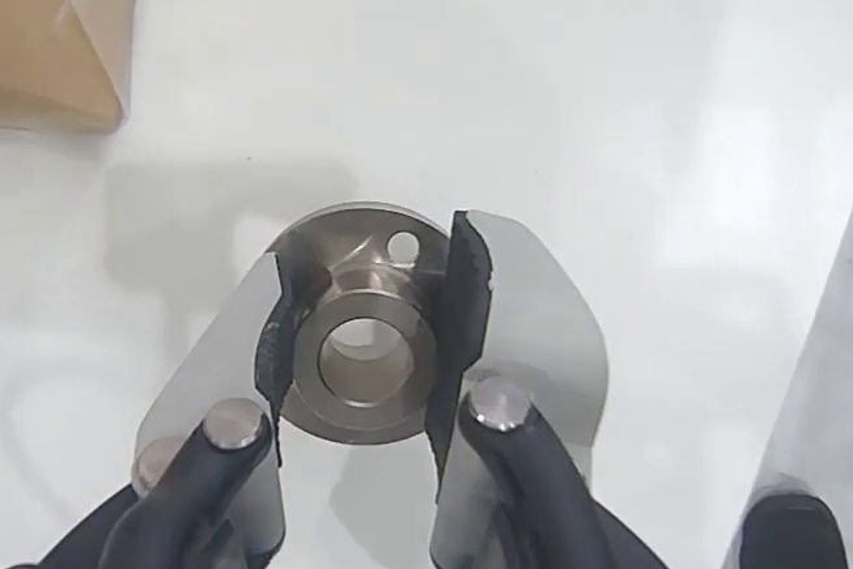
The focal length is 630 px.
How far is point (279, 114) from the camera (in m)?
0.169
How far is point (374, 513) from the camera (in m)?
0.172
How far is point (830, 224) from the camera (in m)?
0.143
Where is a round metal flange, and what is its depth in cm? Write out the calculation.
Position in the image: (364, 266)
Edges: (359, 204), (359, 444)
Apparent span = 444 − 204 = 240 px
Physical span ≈ 4.7 cm
Distance = focal length × physical span / apparent span = 630 × 4.7 / 240 = 12.3 cm
